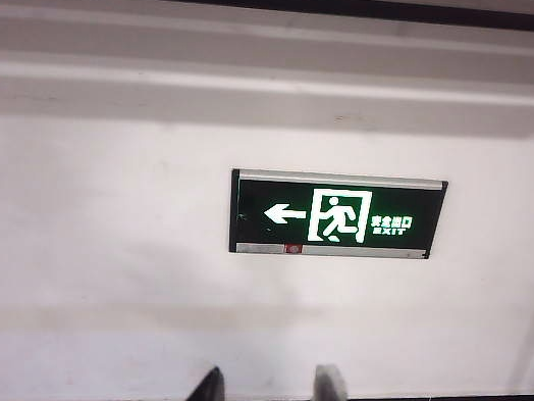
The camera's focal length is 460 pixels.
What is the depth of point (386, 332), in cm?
96.3
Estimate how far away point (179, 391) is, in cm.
98.0
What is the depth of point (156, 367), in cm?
94.2
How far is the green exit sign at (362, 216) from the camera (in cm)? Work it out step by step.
Actual size ≈ 36.7 cm
Endpoints: (232, 210), (437, 220)
Apparent size = sqrt((437 - 232)^2 + (220 - 210)^2) = 205 px
Depth = focal length * actual size / apparent size = 460 * 36.7 / 205 = 82.4 cm
